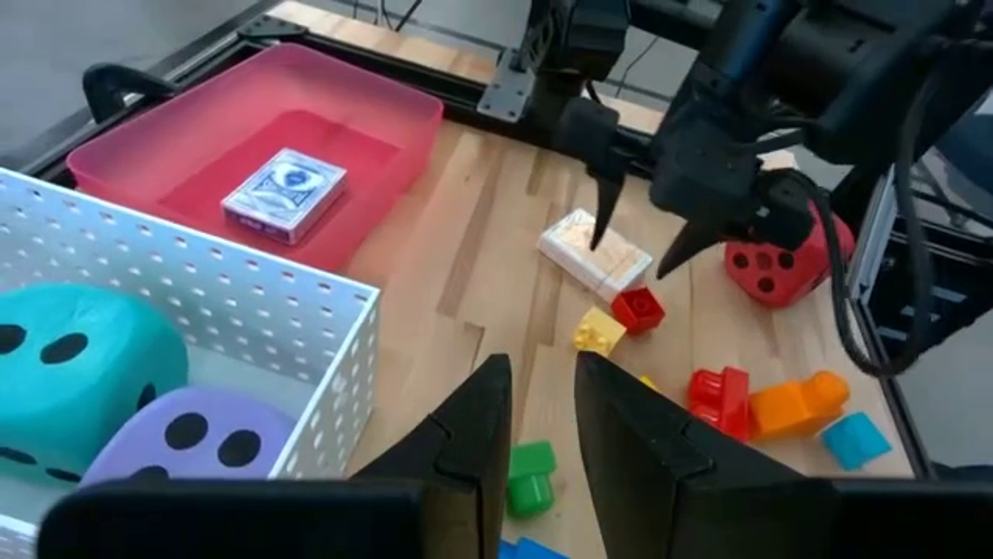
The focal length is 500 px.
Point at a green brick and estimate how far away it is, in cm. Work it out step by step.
Pixel: (531, 474)
Edge pixels: (528, 518), (532, 440)
Apparent size = √((532 − 528)² + (518 − 440)²) = 78 px
Real size ≈ 4.5 cm
Distance = focal length × real size / apparent size = 500 × 4.5 / 78 = 28.8 cm
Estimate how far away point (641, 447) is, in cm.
6.8
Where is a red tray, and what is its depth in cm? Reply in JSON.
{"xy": [334, 101], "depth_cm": 53.4}
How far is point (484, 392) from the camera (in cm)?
8.4
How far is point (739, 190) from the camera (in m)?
0.28
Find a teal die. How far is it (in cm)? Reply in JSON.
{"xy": [69, 350], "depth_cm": 23.8}
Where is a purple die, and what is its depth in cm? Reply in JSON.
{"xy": [196, 435], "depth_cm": 22.7}
